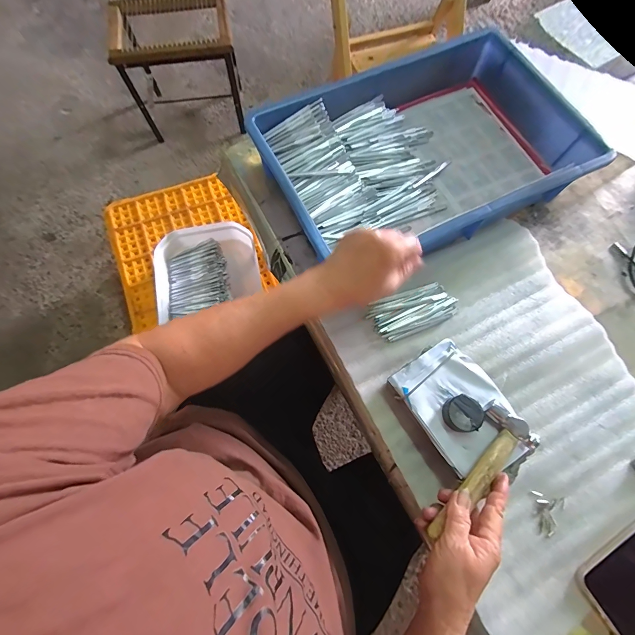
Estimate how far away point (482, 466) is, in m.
0.36
